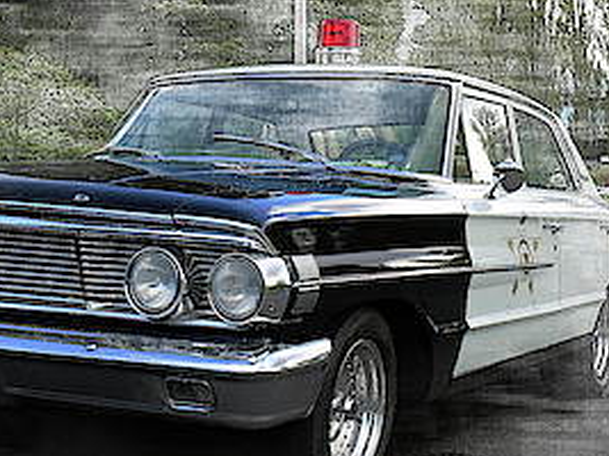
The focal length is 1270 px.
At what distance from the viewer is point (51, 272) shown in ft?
13.3

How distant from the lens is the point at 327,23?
12.6 meters

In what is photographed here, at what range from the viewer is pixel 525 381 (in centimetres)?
766

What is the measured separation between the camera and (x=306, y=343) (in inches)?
157

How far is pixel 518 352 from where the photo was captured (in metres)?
5.62

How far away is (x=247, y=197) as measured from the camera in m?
4.04

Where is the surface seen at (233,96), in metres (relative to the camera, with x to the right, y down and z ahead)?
(-0.31, -0.58, 5.58)

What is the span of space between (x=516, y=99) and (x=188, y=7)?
10.1 meters

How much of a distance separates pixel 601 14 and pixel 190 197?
104 ft

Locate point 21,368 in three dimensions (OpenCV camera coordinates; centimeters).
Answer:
(-88, 44, 392)

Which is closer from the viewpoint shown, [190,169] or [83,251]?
[83,251]

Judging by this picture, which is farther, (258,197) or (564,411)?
(564,411)

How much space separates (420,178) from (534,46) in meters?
25.8

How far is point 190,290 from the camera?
12.9ft

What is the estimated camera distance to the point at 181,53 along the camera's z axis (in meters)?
16.2

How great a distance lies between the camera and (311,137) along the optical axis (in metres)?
5.30

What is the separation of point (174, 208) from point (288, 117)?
1.57 meters

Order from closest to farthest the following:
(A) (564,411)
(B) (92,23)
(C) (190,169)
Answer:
(C) (190,169) → (A) (564,411) → (B) (92,23)

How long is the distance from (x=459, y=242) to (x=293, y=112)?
993 millimetres

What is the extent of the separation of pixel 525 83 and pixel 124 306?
1053 inches

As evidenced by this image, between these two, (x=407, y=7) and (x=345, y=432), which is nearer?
(x=345, y=432)

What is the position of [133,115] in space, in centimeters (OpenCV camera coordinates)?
(-80, -53, 593)

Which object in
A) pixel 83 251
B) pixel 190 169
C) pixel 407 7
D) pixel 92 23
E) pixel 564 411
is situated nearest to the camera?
pixel 83 251
